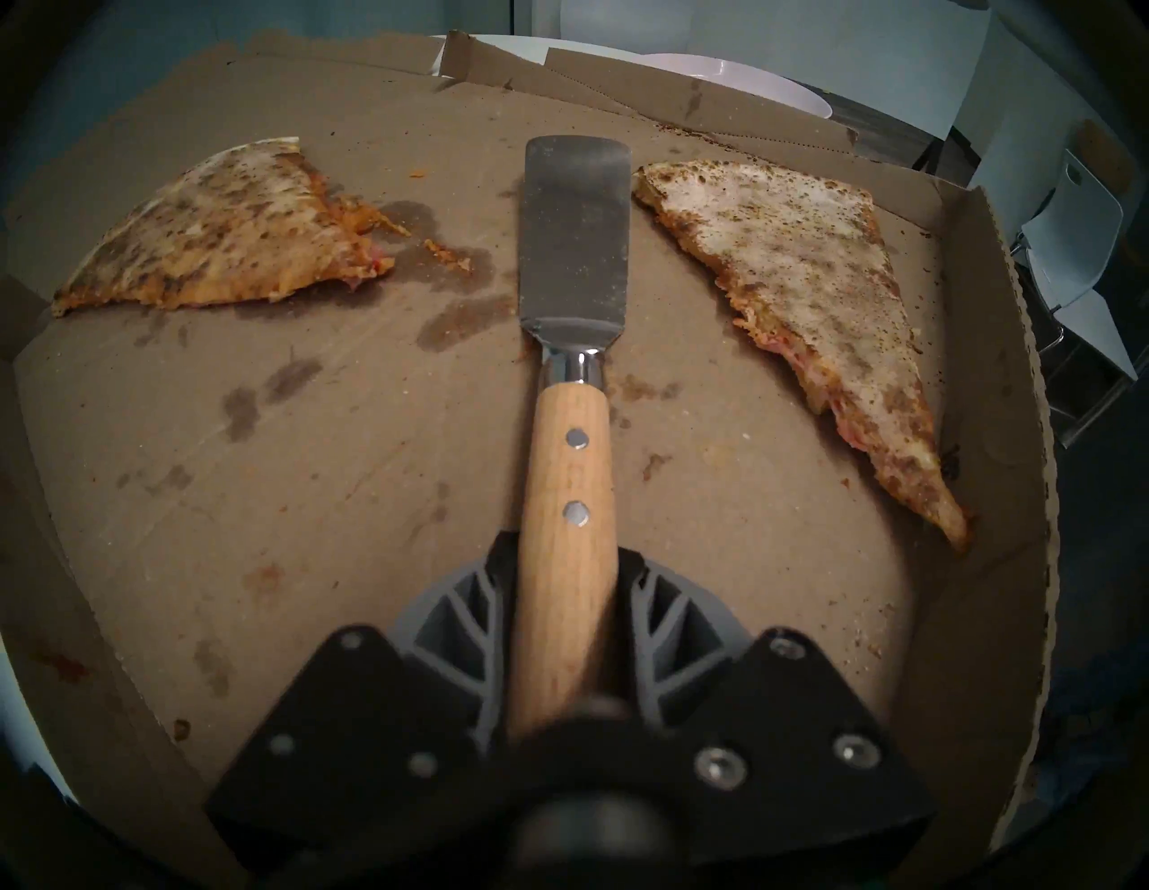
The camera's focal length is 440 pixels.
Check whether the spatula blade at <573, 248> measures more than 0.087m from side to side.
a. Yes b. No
b
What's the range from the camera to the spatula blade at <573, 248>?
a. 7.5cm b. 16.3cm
b
